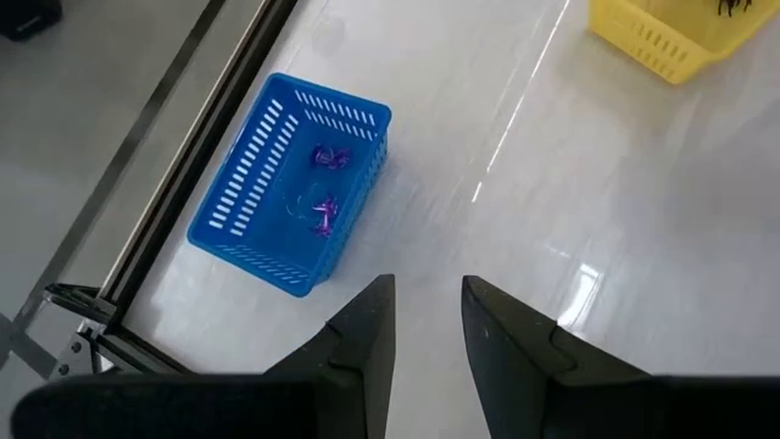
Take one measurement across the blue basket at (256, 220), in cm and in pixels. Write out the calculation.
True span ~ 15.0 cm
Edges: (250, 270), (339, 92)
Span in the image = sqrt((339 - 250)**2 + (270 - 92)**2) = 199 px
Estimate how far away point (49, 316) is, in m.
1.409
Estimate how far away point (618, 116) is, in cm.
31.1
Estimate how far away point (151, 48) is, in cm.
160.0
